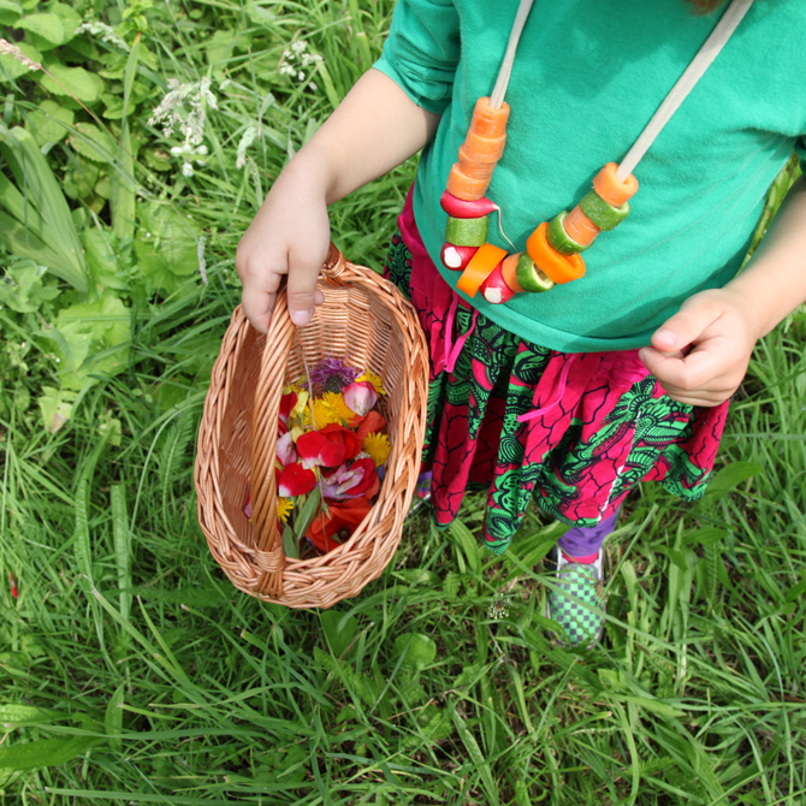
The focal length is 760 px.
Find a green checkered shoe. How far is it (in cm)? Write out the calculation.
Pixel: (576, 598)
Endpoints: (558, 549), (586, 647)
Apparent size = sqrt((586 - 558)^2 + (647 - 549)^2) = 102 px
Real size ≈ 11.1 cm
Distance = focal length * real size / apparent size = 760 * 11.1 / 102 = 82.7 cm
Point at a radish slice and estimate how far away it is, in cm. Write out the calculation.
Pixel: (466, 206)
Endpoints: (439, 202), (497, 208)
Apparent size = sqrt((497 - 439)^2 + (208 - 202)^2) = 58 px
Real size ≈ 3.8 cm
Distance = focal length * real size / apparent size = 760 * 3.8 / 58 = 49.8 cm
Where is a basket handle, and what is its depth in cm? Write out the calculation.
Pixel: (267, 433)
Endpoints: (258, 587), (332, 243)
Apparent size = sqrt((332 - 258)^2 + (587 - 243)^2) = 352 px
Real size ≈ 25.1 cm
Distance = focal length * real size / apparent size = 760 * 25.1 / 352 = 54.2 cm
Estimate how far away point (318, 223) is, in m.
0.534
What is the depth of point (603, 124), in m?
0.459
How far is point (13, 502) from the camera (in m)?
0.825
